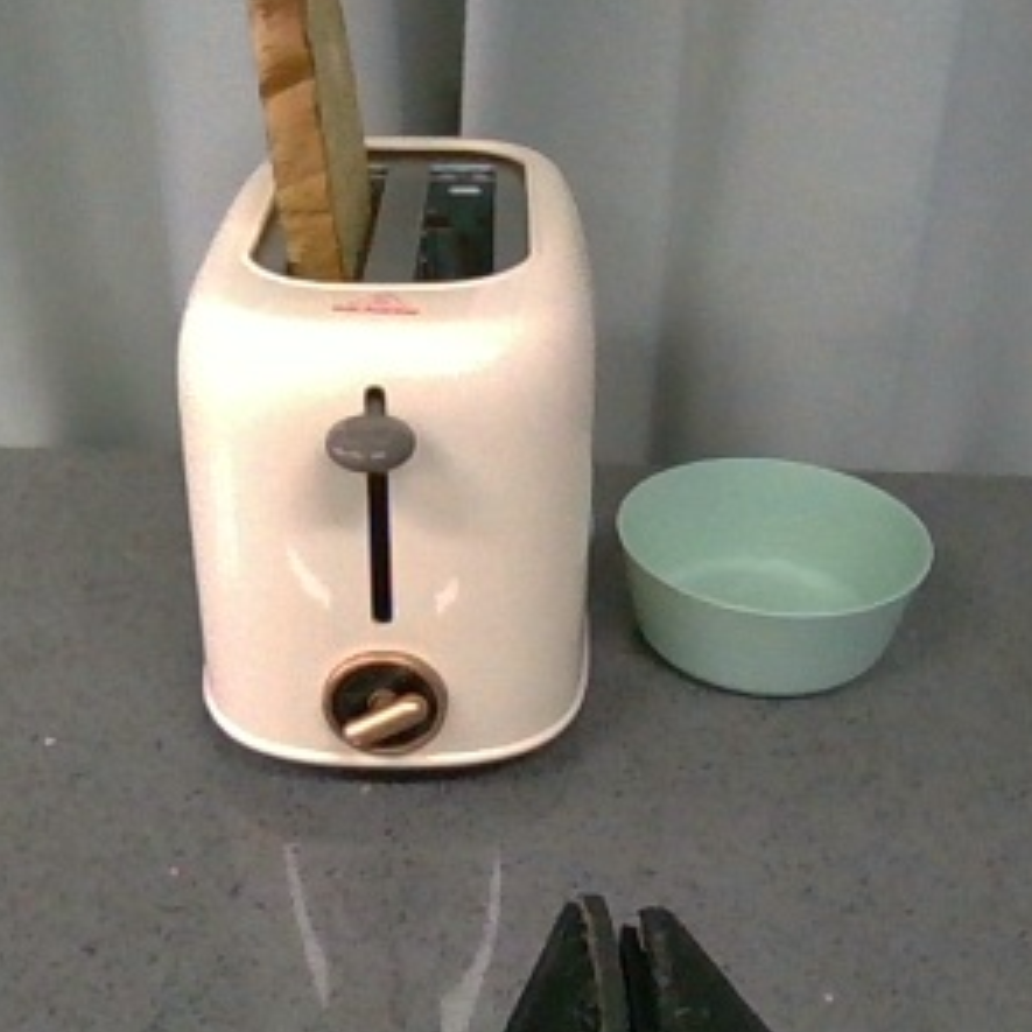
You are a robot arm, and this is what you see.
Question: Would you mind estimating how wide the toaster located at column 386, row 428 is?
Answer: 12.3 centimetres

Question: How far into the scene is the brown slice located at column 316, row 134, counting from the camera?
Answer: 43.0 centimetres

